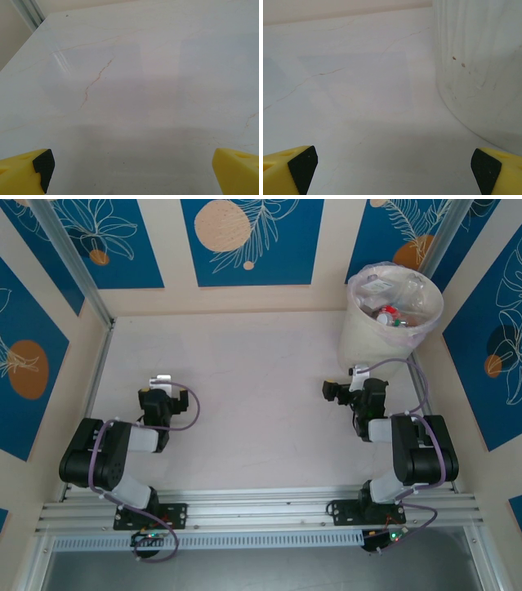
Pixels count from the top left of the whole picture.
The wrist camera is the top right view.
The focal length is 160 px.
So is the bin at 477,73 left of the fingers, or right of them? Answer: Right.
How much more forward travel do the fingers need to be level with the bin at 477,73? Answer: 2.7 cm.
